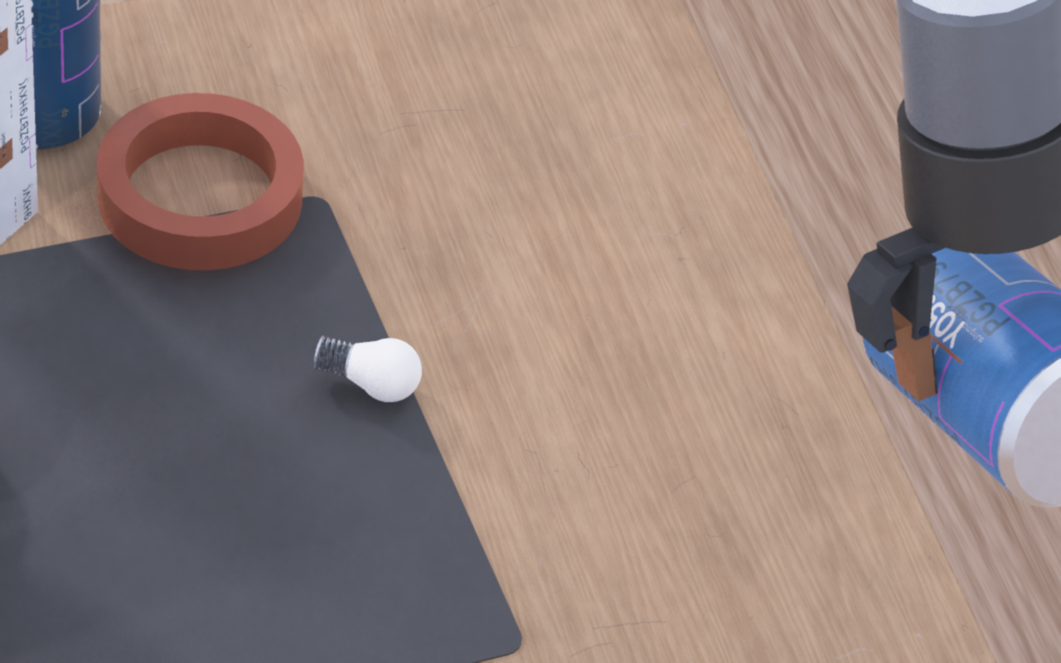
Query: Need depth of the bulb at column 373, row 365 from the camera. In centimeters, please. Tell me briefly.
Result: Around 148 cm.
Query: Give me the range from the camera to the can at column 995, row 369. In centimeters, please. Tell me briefly.
Result: About 120 cm.
Query: Which is further off, the spot at column 815, row 268 or the spot at column 1015, row 389? Answer in a sentence.
Result: It's the spot at column 815, row 268.
Query: Between the spot at column 349, row 352 and the spot at column 944, row 452, what's closest to the camera? Answer in a sentence.
Result: Pretty sure it's the spot at column 349, row 352.
Query: Depth estimate for the spot at column 222, row 256, please. In centimeters, please. Tell me briefly.
Result: 154 cm.
Query: Distance from the spot at column 1015, row 389 to the bulb at column 373, row 365? In centimeters, please. Tell me briefly.
Result: approx 39 cm
Query: Guess how far the spot at column 95, row 89 is from the lens. In centimeters, please. Tell me briefly.
Result: About 159 cm from the camera.
Query: please estimate depth for the spot at column 91, row 28
In centimeters, please. Tell me briefly.
Result: Roughly 155 cm from the viewpoint.
